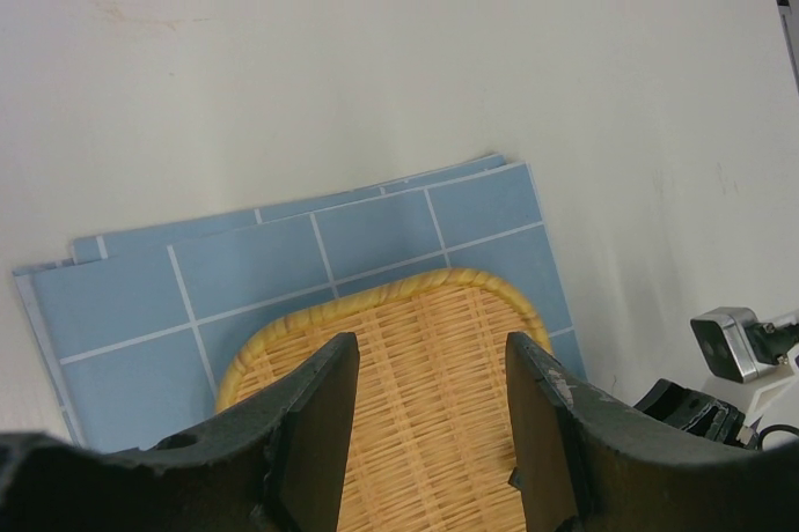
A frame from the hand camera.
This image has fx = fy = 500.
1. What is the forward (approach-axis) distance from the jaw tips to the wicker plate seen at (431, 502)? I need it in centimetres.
~1.1 centimetres.
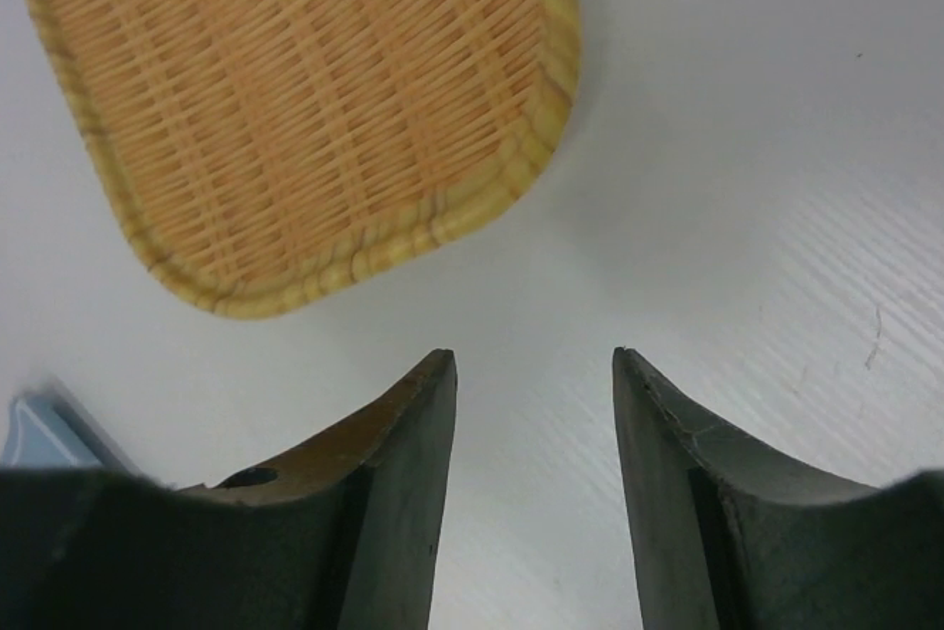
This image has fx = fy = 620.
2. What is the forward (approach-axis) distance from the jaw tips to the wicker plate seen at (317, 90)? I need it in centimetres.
~11.6 centimetres.
